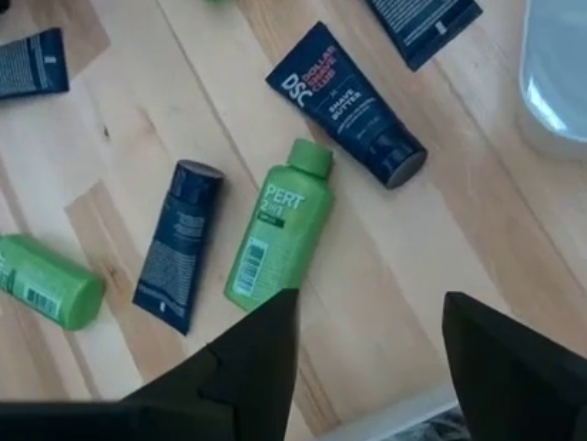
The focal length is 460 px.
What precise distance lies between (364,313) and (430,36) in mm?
154

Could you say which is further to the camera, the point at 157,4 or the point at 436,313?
the point at 157,4

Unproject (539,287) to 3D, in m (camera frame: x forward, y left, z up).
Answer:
(0.224, -0.124, -0.034)

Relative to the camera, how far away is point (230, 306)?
287 millimetres

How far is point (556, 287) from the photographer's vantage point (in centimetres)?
22.1

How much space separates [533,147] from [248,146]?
159 mm

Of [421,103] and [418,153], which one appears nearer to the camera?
[418,153]

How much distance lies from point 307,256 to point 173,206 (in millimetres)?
82

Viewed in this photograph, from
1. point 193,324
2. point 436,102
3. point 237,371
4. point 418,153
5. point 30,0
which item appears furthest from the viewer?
point 30,0

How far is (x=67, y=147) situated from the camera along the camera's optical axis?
33.7 centimetres

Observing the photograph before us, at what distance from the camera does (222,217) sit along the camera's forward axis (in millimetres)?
291

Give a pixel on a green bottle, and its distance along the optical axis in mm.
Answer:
[278,229], 249 mm

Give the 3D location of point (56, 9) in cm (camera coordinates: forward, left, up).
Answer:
(34.4, 16.6, 14.8)

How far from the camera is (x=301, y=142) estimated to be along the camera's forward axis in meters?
0.252

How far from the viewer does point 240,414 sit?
0.062 m

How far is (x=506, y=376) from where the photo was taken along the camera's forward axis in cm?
7.2

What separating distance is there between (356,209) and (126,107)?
0.565 feet

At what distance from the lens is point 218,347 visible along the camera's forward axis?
0.076 m
